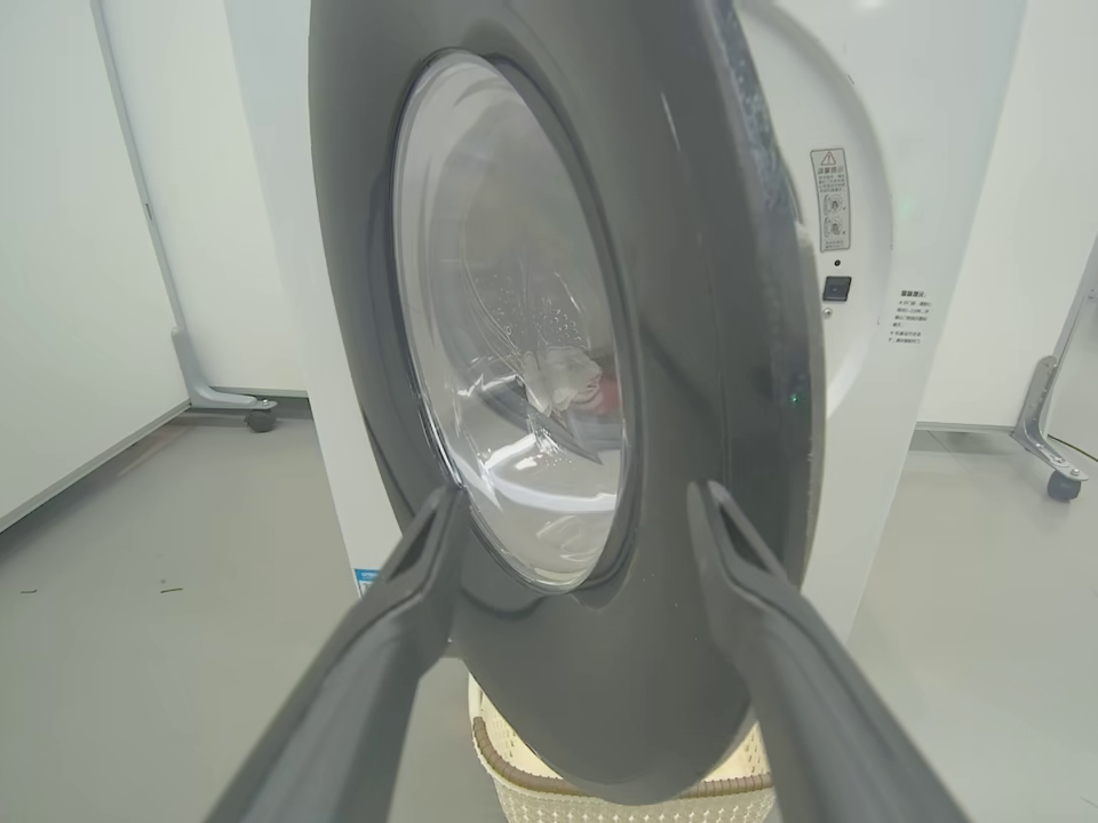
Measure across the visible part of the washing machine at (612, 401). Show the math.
Actual span ≈ 53.7 cm
Opposite edges: (313, 401), (917, 401)
Span in pixels = 917 - 313 = 604 px
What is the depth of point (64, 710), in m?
0.597
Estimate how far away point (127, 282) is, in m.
1.027
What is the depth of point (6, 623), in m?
0.716
